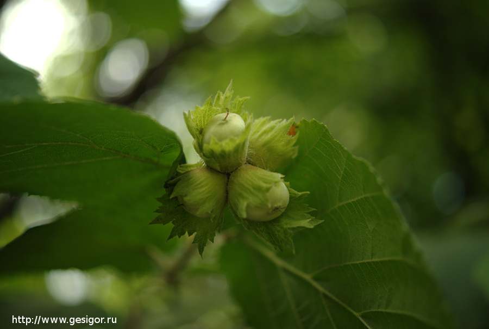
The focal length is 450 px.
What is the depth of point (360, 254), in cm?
15.5
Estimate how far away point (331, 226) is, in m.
0.160
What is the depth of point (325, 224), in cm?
16.2
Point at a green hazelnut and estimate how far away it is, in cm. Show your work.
Position in the image: (257, 193)
Endpoints: (228, 182), (287, 205)
Apparent size = sqrt((287 - 228)**2 + (205 - 182)**2) = 63 px
Actual size ~ 1.9 cm
Distance = focal length * actual size / apparent size = 450 * 1.9 / 63 = 13.6 cm
